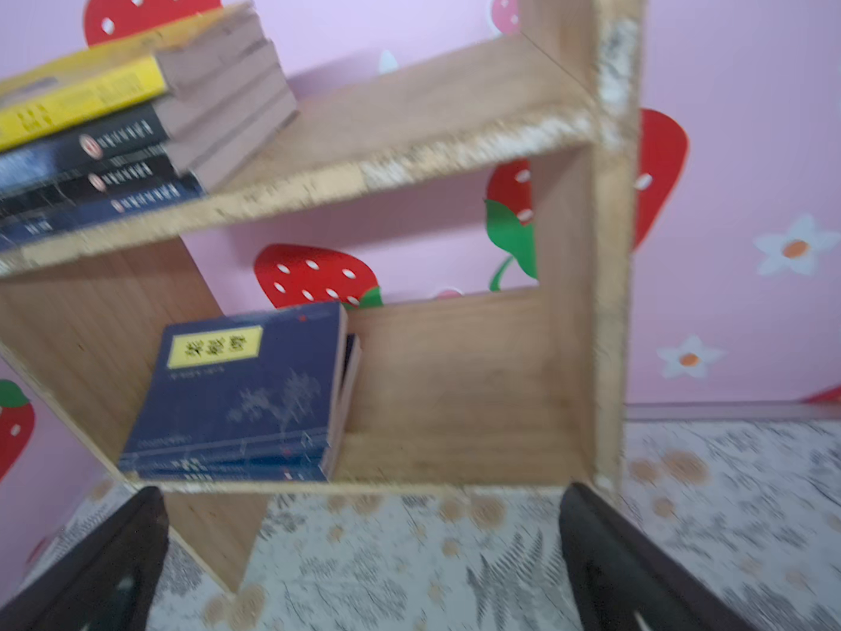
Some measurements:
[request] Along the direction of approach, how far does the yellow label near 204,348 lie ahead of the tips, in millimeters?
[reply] 253 mm.
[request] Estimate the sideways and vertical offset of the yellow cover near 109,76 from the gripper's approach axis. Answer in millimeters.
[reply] 104 mm left, then 85 mm up.
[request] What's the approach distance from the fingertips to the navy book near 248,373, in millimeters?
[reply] 219 mm.
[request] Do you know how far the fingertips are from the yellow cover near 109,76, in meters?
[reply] 0.177 m.
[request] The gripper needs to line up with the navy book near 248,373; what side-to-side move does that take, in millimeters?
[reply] 103 mm left.
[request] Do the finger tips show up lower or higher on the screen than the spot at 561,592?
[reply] Higher.
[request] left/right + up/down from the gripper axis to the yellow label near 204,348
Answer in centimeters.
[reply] 15.4 cm left, then 13.4 cm down.
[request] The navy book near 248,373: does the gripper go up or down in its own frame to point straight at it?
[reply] Down.
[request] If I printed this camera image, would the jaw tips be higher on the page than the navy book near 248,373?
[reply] No.
